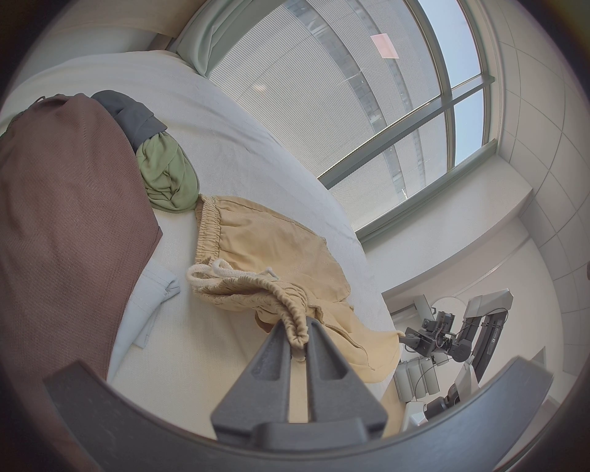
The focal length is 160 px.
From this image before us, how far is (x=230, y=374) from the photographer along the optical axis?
0.141 metres

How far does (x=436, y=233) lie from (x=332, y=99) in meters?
1.857

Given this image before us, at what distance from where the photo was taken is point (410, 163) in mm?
1411

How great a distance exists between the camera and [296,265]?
0.347 meters

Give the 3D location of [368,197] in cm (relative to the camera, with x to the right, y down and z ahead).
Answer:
(86.6, -45.8, 173.3)

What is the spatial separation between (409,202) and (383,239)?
59.5 centimetres

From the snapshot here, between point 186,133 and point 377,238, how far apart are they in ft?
7.360

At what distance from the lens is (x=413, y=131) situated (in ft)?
3.694

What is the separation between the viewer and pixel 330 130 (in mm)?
1152

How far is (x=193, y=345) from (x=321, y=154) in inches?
59.06

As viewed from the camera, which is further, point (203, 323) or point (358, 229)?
point (358, 229)

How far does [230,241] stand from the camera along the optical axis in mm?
209

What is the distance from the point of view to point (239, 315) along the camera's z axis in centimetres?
20.1

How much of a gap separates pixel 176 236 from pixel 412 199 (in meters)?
2.262

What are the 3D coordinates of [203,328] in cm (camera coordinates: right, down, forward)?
(-10.7, 10.8, 15.5)

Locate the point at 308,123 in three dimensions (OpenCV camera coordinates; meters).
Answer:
(0.110, -0.893, 1.083)

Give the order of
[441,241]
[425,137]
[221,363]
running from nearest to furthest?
[221,363]
[425,137]
[441,241]

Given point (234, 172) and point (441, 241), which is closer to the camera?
point (234, 172)

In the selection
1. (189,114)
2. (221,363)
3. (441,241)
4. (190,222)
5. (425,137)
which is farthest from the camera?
(441,241)

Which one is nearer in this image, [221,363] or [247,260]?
[221,363]

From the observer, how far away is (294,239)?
402 mm

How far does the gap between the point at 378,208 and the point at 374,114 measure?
1.154 m

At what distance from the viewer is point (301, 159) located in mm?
1328
